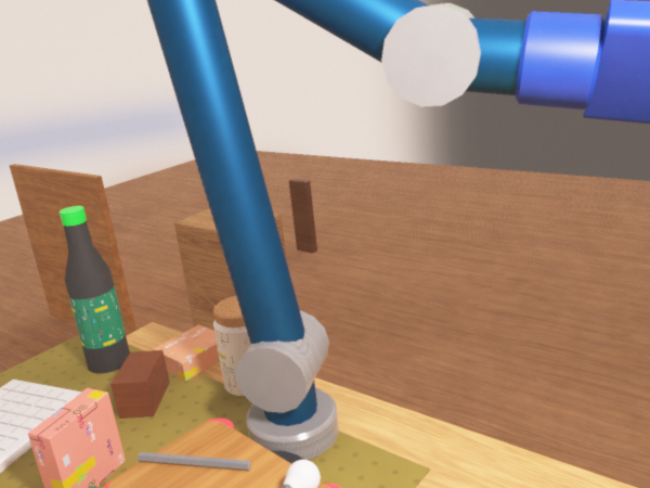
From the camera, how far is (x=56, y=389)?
81.6 cm

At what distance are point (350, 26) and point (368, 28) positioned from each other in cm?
1.6

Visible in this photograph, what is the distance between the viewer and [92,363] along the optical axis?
87.4cm

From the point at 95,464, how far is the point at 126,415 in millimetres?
116

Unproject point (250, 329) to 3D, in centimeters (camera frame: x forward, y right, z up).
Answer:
(64.0, -7.6, -8.7)

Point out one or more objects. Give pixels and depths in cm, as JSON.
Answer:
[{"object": "bulb", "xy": [298, 482], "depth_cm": 39.1}, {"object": "bottle", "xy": [92, 297], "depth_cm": 83.7}, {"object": "box", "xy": [77, 446], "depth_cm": 63.1}]

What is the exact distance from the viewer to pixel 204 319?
2.74 metres

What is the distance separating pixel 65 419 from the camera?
24.65 inches

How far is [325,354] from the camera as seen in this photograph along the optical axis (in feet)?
2.28

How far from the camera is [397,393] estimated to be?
2364 mm

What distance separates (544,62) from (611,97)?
0.236 ft

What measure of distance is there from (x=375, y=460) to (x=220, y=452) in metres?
0.26

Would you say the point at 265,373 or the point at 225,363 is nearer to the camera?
the point at 265,373

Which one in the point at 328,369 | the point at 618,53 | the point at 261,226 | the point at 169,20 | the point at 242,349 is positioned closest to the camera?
the point at 618,53

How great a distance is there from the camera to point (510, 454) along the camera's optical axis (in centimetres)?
64.8

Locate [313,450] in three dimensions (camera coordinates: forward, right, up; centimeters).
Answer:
(66.3, -1.2, -21.8)

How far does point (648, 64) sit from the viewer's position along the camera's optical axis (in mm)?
460

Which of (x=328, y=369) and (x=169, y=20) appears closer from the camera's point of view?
(x=169, y=20)
